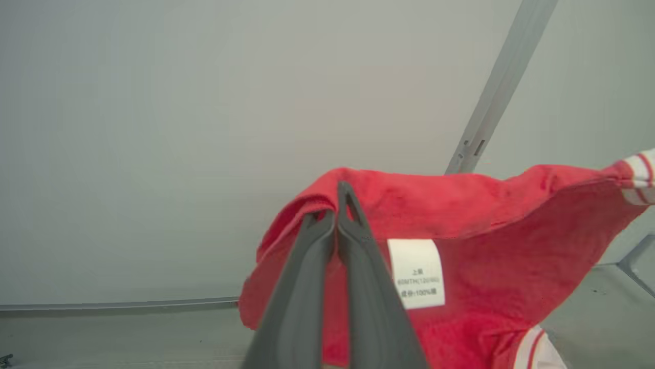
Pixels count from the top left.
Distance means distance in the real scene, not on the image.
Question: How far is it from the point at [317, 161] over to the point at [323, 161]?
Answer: 0.9 centimeters

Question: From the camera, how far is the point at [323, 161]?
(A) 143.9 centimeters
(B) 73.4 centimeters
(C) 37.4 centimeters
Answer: C

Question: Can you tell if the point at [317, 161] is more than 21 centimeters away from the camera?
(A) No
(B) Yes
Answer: B

